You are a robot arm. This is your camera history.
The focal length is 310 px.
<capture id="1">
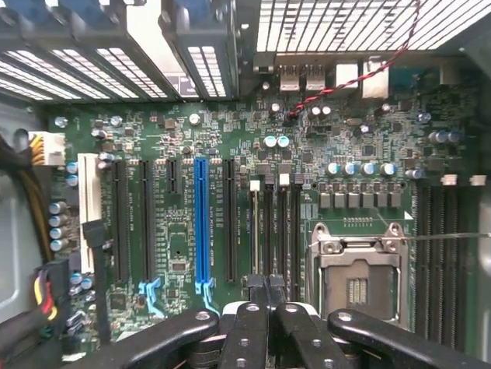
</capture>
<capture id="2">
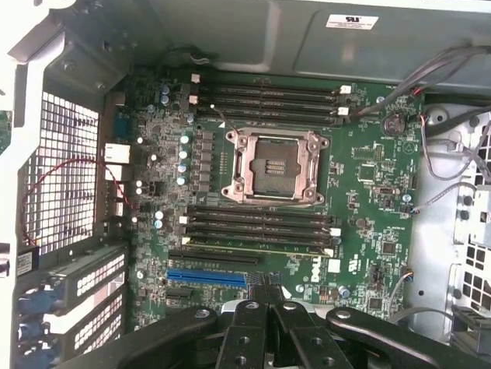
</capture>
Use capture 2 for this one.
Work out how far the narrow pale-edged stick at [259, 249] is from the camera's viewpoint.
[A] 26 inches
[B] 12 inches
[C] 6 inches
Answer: B
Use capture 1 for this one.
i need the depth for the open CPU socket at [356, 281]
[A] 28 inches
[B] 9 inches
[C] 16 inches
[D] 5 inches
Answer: B
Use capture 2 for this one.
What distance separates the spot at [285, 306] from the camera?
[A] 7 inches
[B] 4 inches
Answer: B
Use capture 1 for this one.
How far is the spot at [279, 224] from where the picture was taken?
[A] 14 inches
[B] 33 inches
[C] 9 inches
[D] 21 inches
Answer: C
